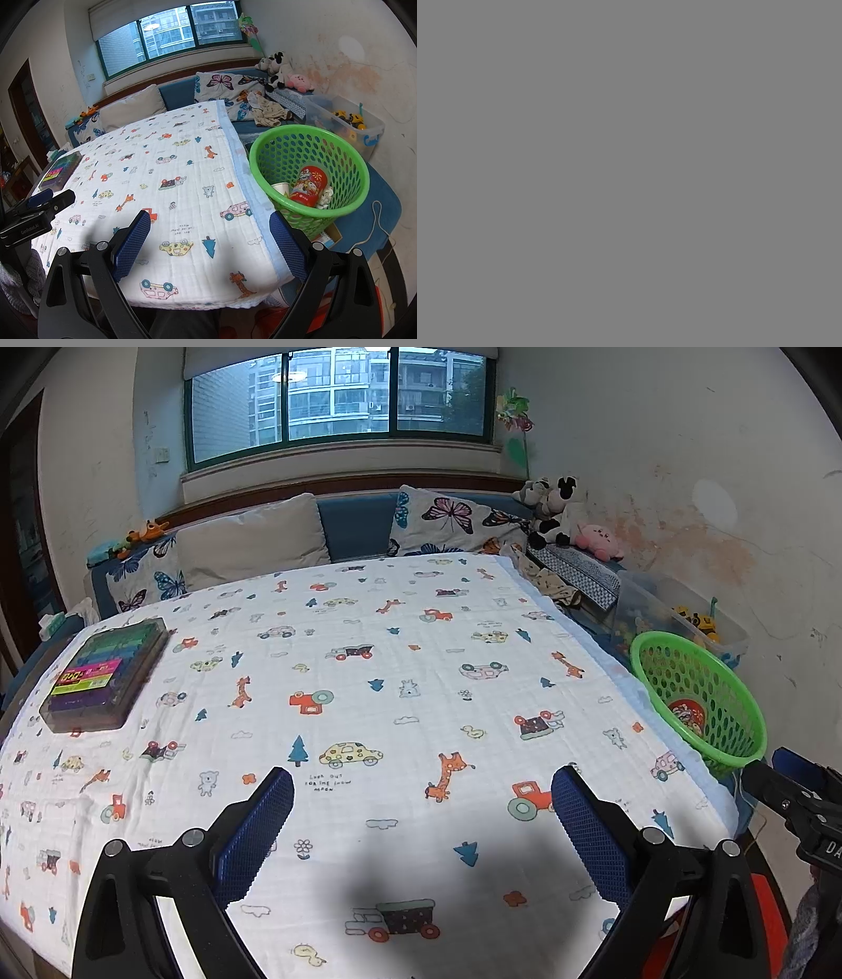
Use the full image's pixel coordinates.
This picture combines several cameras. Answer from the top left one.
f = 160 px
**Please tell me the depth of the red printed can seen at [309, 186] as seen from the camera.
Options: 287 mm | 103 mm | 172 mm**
287 mm

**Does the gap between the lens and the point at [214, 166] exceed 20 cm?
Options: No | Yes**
Yes

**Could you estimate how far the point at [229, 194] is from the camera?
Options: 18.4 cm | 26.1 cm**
26.1 cm

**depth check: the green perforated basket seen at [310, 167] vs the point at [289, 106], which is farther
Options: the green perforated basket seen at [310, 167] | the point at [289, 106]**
the point at [289, 106]

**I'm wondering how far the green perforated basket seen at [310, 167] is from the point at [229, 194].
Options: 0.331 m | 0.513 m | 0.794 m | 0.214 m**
0.214 m

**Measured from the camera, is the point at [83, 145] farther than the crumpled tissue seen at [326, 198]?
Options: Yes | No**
Yes

